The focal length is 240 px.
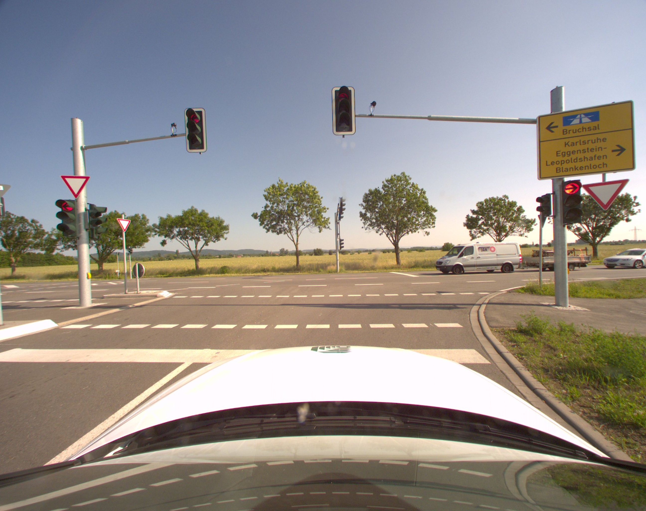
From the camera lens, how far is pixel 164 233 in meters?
30.9

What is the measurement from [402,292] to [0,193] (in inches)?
452

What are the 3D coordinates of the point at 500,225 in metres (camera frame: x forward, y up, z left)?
(32.82, 3.86, -23.42)

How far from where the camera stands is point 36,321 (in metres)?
5.42

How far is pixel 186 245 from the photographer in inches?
1338

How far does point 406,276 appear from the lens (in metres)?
17.5

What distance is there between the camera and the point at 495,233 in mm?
35538

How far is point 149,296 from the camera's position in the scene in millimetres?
9561

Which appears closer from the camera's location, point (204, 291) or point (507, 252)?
point (204, 291)

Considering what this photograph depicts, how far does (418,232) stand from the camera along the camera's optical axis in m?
36.3

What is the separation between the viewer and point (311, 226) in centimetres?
3299

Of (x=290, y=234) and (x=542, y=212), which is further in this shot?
(x=290, y=234)

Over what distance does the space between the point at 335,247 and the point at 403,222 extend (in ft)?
39.5

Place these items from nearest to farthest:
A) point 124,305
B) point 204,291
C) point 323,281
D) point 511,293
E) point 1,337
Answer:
point 1,337
point 124,305
point 511,293
point 204,291
point 323,281

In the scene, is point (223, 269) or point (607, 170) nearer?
point (607, 170)

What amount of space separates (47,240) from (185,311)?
45.1 metres

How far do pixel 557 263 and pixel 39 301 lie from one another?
30015 millimetres

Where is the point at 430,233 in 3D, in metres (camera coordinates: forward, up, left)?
(33.62, 2.80, -14.36)

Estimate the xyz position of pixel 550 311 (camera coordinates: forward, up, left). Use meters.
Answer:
(6.22, -1.45, -5.74)

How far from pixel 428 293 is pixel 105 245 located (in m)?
44.1

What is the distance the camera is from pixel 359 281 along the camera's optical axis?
14772 mm

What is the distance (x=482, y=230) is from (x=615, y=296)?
2856 centimetres

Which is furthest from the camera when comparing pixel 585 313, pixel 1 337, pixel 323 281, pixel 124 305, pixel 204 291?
pixel 323 281
